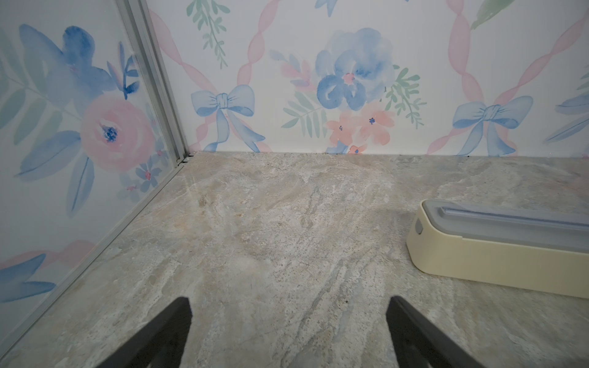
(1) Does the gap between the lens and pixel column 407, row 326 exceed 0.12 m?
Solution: No.
